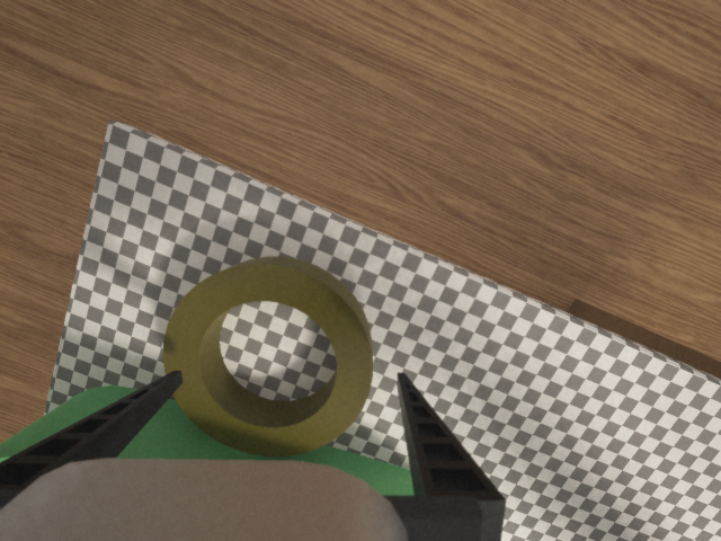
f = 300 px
Measure how far the roll of tape at (243,408) sits above or below the gripper's centerline in the wrist view. (in cm) Tell me briefly.

Estimate: 3.4 centimetres down.

how far to strafe and how far to raise or lower to aim at the spot at (594,523)
(in cm) Answer in a sentence.

The move is 20.0 centimetres right and 13.3 centimetres down.

Is the roll of tape at (243,408) to the gripper's left or to its right? Tell me briefly.

Left, no doubt.

Which direction along each gripper axis, and how far, to get the fingertips on the spot at (554,467) (cm)? Answer in a sentence.

The move is 16.7 centimetres right, 8.7 centimetres down and 3.4 centimetres forward.

Is the spot at (349,463) higher or lower than the gripper's aim point in the wrist camera, and by what distance (cm)? Tell me briefly.

7.7 centimetres down in the wrist view.

After going 4 centimetres forward, am I still short of the roll of tape at (243,408)? Reply YES or NO.

NO

Distance the end effector must still advance to draw level with the spot at (349,463) (cm)? Answer in a sentence.

I'd say 2.6 centimetres.

How far should I advance the hand so its fingertips are level with the spot at (594,523) (cm)? Tell me briefly.

Still 3.3 centimetres.

